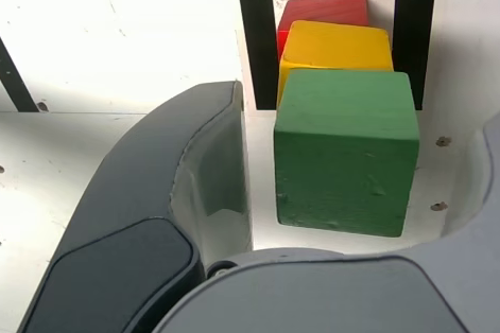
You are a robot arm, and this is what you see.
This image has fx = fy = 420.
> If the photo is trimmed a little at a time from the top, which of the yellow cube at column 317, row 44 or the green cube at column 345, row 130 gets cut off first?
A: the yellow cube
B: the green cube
A
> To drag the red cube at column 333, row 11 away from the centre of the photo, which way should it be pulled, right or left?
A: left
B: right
B
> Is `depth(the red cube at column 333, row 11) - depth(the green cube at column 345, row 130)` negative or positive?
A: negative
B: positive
B
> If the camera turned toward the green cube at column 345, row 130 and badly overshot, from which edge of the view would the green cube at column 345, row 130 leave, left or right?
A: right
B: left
B
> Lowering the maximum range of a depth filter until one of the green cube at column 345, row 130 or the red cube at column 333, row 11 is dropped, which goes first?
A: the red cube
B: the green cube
A
